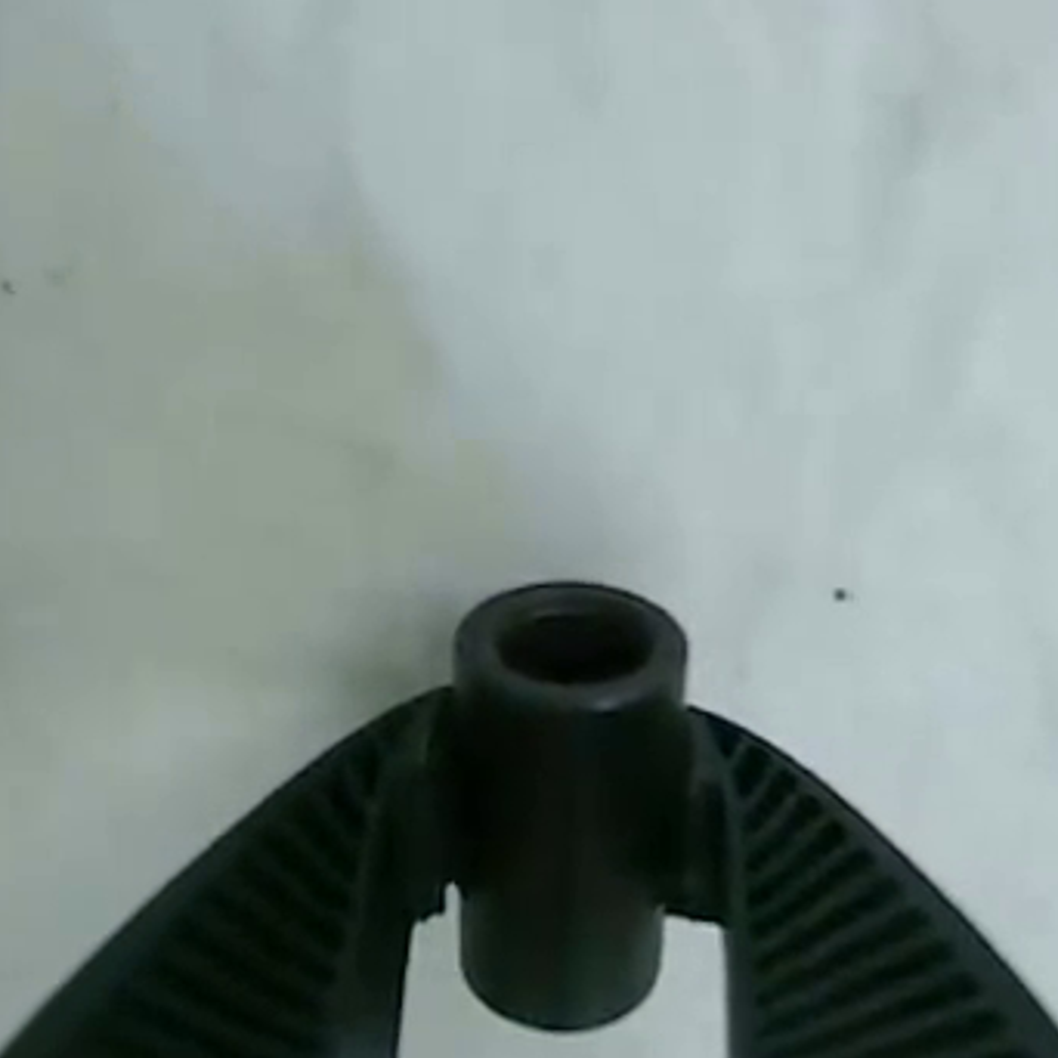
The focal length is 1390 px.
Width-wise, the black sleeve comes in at 2.1 centimetres.
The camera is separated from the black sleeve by 11.9 centimetres.
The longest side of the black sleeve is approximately 4.3 centimetres.
